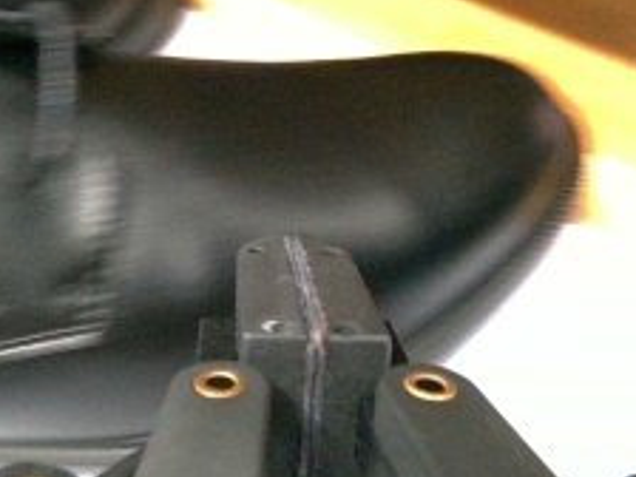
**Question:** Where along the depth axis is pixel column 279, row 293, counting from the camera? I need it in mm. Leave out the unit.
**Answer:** 87

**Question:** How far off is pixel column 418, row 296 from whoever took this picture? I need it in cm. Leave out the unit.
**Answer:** 15.0

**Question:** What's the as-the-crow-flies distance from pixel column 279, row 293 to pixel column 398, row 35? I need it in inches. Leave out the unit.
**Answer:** 8.0

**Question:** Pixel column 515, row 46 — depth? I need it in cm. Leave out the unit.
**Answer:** 25.4

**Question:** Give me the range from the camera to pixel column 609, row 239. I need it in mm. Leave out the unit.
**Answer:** 194

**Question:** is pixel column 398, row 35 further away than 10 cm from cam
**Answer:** Yes.

